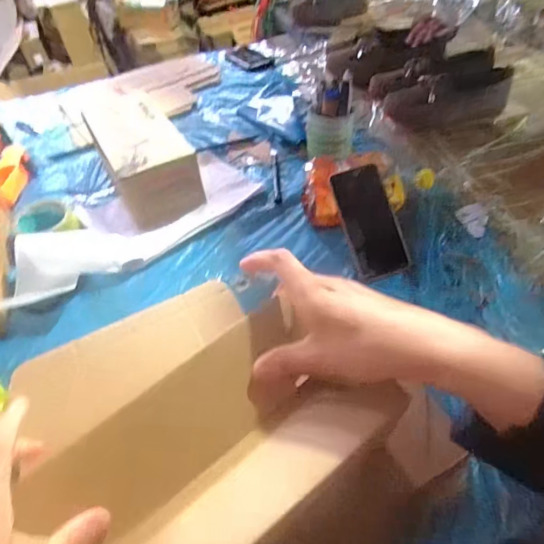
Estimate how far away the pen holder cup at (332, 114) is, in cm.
77.3
